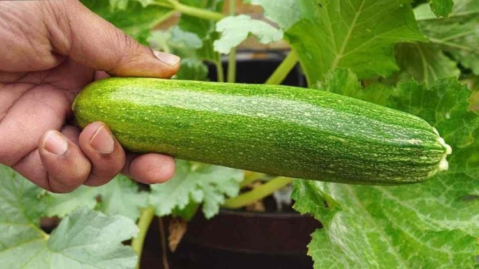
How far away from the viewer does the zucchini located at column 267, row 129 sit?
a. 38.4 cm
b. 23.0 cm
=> a
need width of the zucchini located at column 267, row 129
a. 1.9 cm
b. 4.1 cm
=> b
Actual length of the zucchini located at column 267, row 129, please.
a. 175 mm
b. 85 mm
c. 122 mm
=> a
